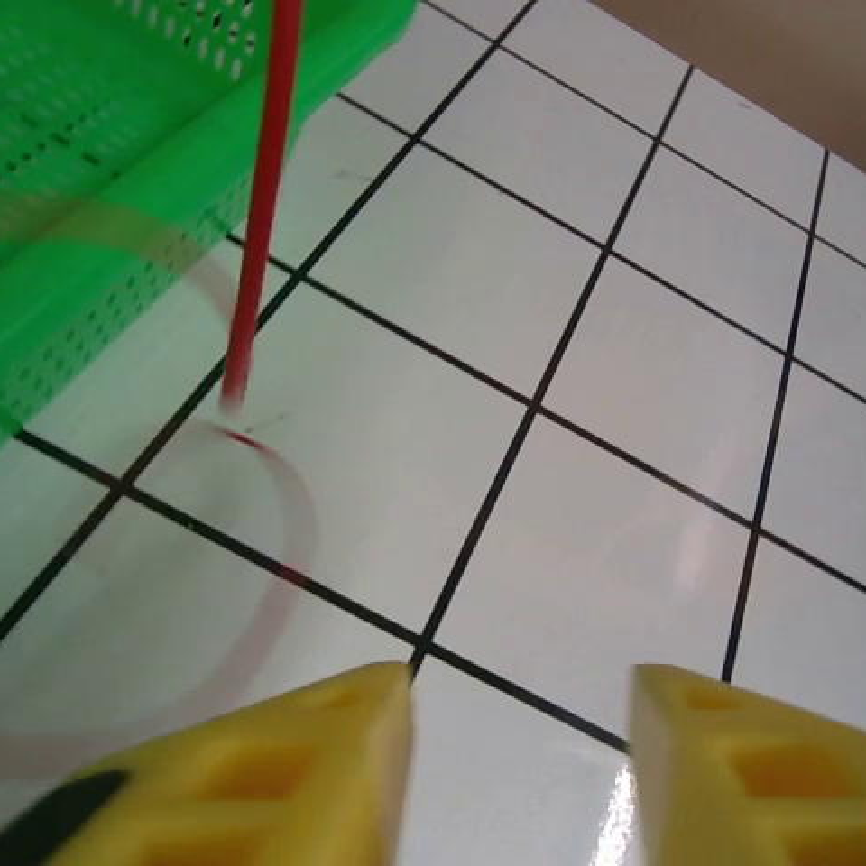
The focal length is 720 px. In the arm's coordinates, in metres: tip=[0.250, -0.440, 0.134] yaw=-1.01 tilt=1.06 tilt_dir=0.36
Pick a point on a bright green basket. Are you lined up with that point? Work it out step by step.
Bright green basket: at (100, 118)
Going straight down, the gripper lands at: (361, 790)
Offset right in the image ≈ -0.125 m
Offset up in the image ≈ 0.215 m
Image right, in the arm's axes = (cos(yaw), sin(yaw)) = (cos(-1.01), sin(-1.01)) = (0.532, -0.847)
Image up, in the arm's axes = (-sin(yaw), cos(yaw)) = (0.847, 0.532)
Move = offset right × image right + offset up × image up = -0.125 × (0.532, -0.847) + 0.215 × (0.847, 0.532) = (0.116, 0.220) m
Goal = tip + move = (0.250, -0.440) + (0.116, 0.220) = (0.366, -0.220) m
Distance to move = √(0.116² + 0.220²) = 0.249 m
Lined up (within 0.02 m)? 0.249 ≥ 0.02, so no
